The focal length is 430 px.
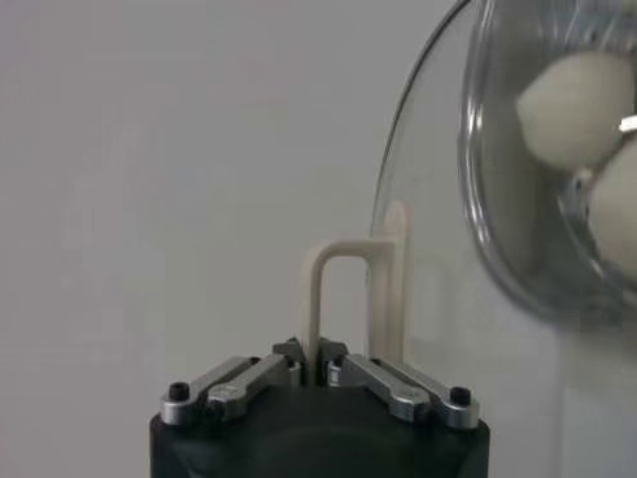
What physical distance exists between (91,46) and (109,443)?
1.576 ft

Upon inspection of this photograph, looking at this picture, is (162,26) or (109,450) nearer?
(109,450)

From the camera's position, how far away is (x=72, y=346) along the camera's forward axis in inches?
19.13

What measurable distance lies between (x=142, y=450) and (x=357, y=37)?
0.556 metres

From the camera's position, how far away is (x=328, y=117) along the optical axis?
1.708ft

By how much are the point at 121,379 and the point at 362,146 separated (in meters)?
0.398

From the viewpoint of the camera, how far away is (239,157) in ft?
1.677

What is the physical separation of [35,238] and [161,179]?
6.66 inches

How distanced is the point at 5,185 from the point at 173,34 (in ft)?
0.909

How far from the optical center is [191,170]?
506 mm

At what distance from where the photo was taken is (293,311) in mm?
500

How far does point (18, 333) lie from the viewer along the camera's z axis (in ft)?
1.594

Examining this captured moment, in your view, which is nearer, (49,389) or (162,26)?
(49,389)

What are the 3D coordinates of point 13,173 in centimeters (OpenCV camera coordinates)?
(-37.5, -8.1, 49.9)

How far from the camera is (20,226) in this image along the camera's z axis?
1.621ft

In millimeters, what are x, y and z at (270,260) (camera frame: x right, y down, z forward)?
(-57, 25, 502)

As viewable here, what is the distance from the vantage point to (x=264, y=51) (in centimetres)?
52.6

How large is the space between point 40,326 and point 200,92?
34.1 cm

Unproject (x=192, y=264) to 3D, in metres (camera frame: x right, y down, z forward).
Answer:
(-0.149, 0.030, 0.497)

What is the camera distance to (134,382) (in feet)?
1.588
